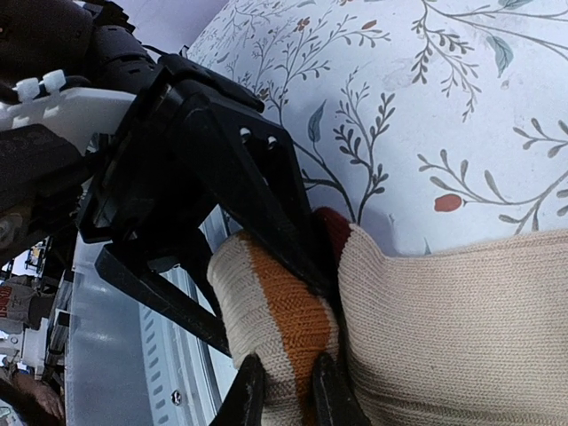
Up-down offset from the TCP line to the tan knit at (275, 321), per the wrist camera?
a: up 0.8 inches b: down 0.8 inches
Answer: a: up 0.8 inches
